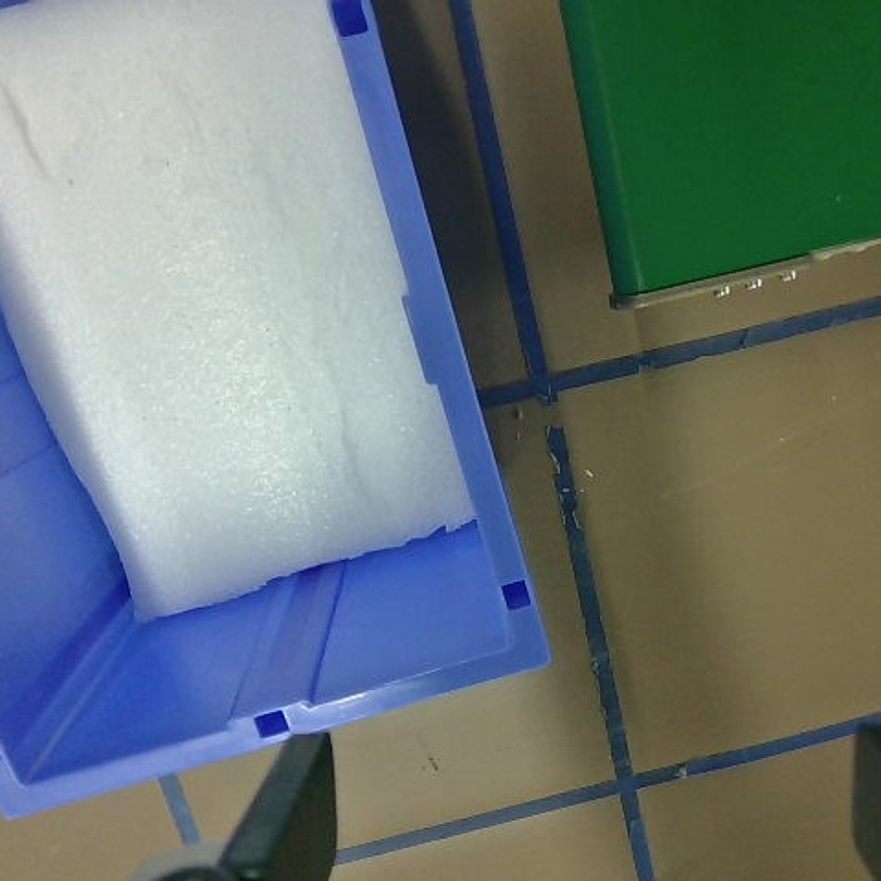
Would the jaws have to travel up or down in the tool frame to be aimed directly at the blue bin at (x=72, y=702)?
Down

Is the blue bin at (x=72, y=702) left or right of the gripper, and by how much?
Left by 188 mm

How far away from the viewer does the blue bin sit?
332 mm

